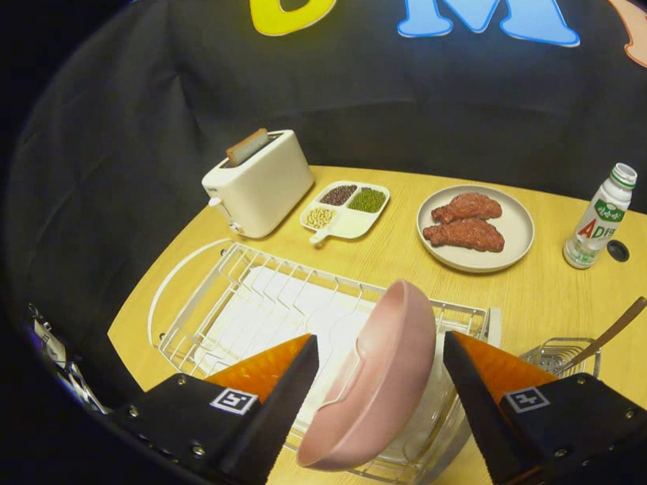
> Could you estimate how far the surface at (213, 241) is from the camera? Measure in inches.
23.7 in
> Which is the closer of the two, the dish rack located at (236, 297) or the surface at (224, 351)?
the surface at (224, 351)
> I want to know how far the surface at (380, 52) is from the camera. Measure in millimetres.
403 mm
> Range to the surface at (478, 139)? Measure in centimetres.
43.4 cm
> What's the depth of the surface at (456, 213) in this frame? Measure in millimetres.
408 mm
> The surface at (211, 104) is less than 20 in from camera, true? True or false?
false
